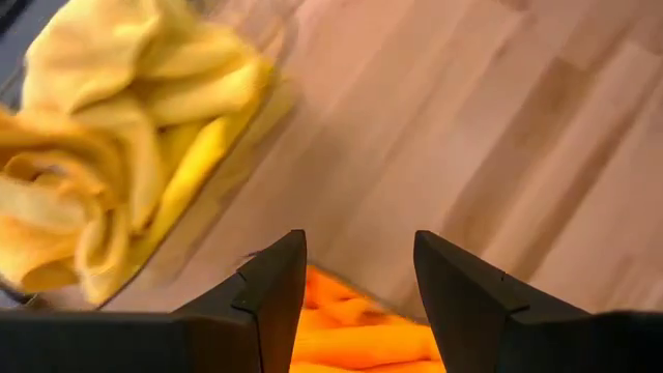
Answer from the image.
Estimate depth: the spot at pixel <423, 341>. Answer in a sentence. -> The spot at pixel <423, 341> appears at a camera distance of 26.9 centimetres.
At what distance from the camera does the spot at pixel <83, 209> appear? Answer in a sentence. -> The distance from the camera to the spot at pixel <83, 209> comes out to 20.7 centimetres.
what depth is the spot at pixel <510, 200> at
Answer in a sentence. -> The range from the camera to the spot at pixel <510, 200> is 28.9 centimetres.
If I'm looking through this camera, how far away is the spot at pixel <163, 292>? Answer in a sentence. -> Seen from the camera, the spot at pixel <163, 292> lies at a depth of 29.5 centimetres.
Between the spot at pixel <637, 23> and the spot at pixel <178, 98>, which is further from where the shot was taken? Answer in a sentence. -> Seen from the camera, of the spot at pixel <178, 98> and the spot at pixel <637, 23> the further one is the spot at pixel <637, 23>.
Find the depth of the spot at pixel <569, 164>. Answer in a sentence. -> The distance from the camera to the spot at pixel <569, 164> comes out to 29.0 centimetres.
